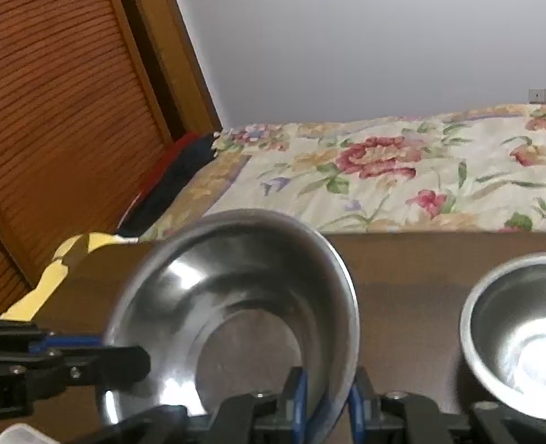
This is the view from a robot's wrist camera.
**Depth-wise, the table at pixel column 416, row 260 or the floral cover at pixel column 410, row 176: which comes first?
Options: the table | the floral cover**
the table

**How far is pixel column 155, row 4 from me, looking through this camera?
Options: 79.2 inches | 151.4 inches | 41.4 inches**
79.2 inches

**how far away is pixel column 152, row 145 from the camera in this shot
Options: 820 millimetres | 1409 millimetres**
1409 millimetres

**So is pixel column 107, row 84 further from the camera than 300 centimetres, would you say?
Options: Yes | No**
No

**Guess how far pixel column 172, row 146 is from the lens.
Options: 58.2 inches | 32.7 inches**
58.2 inches

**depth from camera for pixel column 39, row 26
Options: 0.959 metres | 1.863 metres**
0.959 metres

